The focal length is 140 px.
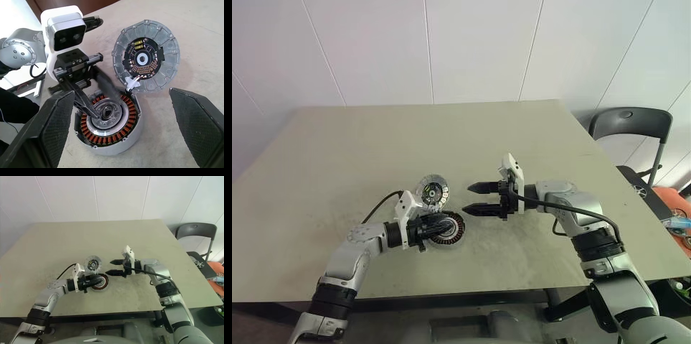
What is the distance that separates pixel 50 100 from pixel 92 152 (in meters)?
0.128

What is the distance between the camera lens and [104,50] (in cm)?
36.2

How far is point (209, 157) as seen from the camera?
6.1 cm

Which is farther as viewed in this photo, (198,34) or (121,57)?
(198,34)

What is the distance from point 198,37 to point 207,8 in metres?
0.153

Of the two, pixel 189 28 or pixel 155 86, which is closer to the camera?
pixel 155 86

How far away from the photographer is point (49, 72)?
197 millimetres

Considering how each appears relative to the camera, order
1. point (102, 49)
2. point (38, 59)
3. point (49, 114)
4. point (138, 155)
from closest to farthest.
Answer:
point (49, 114) < point (138, 155) < point (38, 59) < point (102, 49)

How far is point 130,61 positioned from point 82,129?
109 mm

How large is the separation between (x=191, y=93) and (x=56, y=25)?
0.142m

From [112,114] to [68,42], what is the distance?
109mm

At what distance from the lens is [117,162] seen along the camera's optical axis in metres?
0.161

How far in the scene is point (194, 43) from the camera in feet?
0.918

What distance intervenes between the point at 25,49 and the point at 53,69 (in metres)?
0.090

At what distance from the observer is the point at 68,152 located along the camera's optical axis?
18.8 cm

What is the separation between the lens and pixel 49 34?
0.520 feet

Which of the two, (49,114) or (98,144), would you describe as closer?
(49,114)

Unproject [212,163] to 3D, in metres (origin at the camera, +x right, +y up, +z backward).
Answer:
(0.045, -0.035, -0.060)

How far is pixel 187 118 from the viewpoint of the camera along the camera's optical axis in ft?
0.259

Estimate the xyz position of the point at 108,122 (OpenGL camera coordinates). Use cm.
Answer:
(-0.2, -4.8, -17.6)

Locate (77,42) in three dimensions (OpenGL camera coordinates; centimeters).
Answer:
(-4.5, 5.6, -18.7)

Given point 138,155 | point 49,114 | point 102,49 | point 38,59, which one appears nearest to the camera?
point 49,114

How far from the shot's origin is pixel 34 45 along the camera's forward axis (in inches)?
9.47
